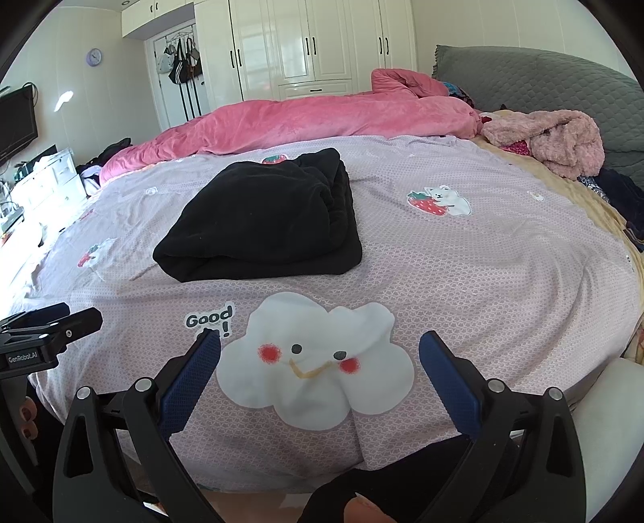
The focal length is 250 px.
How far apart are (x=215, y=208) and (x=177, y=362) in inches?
7.64

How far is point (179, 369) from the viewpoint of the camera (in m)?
0.07

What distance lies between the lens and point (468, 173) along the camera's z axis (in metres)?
0.37

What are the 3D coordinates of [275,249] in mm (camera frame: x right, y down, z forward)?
(-38, -13, 209)

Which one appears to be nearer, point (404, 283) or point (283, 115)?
point (404, 283)

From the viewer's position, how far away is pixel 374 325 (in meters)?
0.16

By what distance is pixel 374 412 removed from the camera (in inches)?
5.02

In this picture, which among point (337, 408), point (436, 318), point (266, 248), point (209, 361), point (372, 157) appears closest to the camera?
point (209, 361)

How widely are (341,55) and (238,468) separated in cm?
298.6

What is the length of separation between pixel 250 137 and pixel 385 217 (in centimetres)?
45.5

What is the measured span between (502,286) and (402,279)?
0.09m

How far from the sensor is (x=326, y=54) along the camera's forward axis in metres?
1.91

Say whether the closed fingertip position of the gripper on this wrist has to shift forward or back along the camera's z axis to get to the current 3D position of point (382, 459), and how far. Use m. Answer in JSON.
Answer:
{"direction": "back", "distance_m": 0.018}

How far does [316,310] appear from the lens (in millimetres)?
182

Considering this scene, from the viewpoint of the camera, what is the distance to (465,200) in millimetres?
305

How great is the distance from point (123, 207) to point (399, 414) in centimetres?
64.0

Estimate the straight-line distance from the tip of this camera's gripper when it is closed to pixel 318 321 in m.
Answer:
0.05

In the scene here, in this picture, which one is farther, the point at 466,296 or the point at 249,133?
the point at 249,133

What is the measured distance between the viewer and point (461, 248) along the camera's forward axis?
0.22 m

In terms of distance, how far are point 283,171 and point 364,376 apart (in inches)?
9.75

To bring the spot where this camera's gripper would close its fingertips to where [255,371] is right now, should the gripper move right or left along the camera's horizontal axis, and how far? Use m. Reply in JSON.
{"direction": "left", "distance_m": 0.046}

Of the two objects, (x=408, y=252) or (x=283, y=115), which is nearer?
(x=408, y=252)

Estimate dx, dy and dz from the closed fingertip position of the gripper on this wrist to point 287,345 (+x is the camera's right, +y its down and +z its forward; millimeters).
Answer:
(-24, 20, 38)

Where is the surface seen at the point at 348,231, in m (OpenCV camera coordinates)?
(0.026, -0.030, 0.221)

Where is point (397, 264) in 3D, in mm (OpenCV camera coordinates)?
(65, -1, 201)

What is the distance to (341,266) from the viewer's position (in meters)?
0.21

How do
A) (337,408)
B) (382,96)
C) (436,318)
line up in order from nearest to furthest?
(337,408), (436,318), (382,96)
